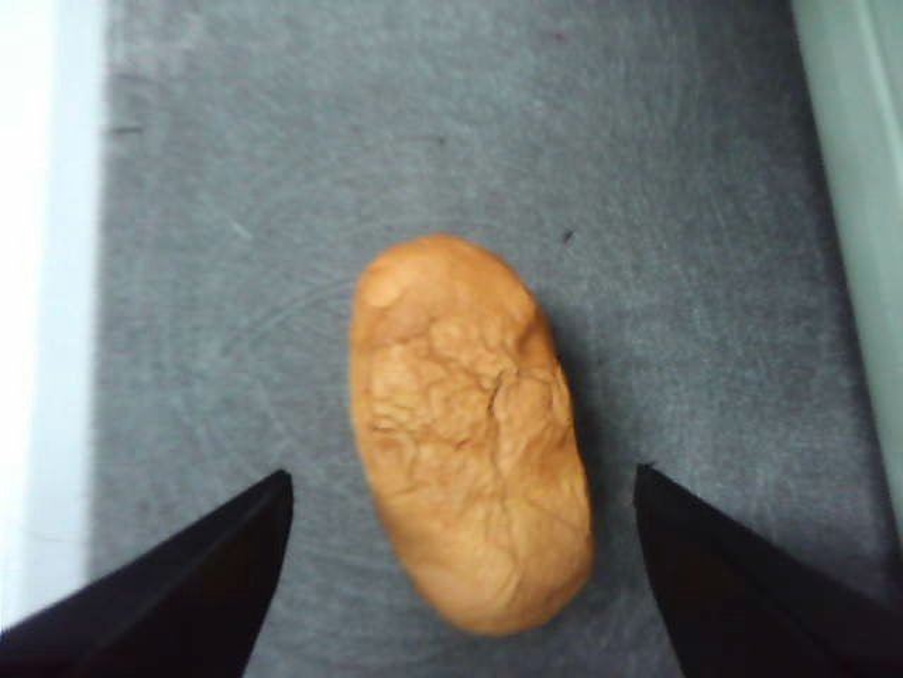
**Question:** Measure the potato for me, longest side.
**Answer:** 0.091 metres

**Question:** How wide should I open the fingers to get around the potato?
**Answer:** 0.048 metres

